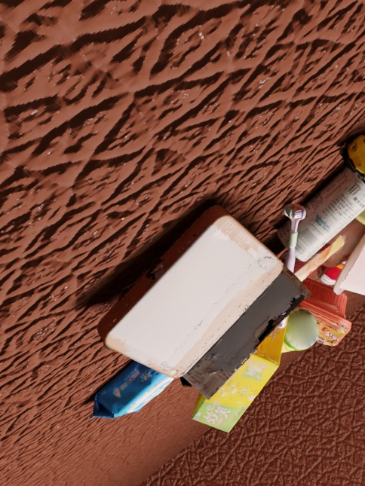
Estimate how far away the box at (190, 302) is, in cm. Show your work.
Edges: (259, 240), (139, 364)
True size ~ 19.4 cm
Size in pixels = sqrt((259 - 139)**2 + (364 - 240)**2) = 173 px
Focal length ~ 690 px
Distance = focal length * true size / size in pixels = 690 * 19.4 / 173 = 77.4 cm
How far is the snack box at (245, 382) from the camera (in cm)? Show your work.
Edges: (286, 320), (205, 424)
True size ~ 21.4 cm
Size in pixels = sqrt((286 - 205)**2 + (424 - 320)**2) = 132 px
Distance = focal length * true size / size in pixels = 690 * 21.4 / 132 = 111.9 cm
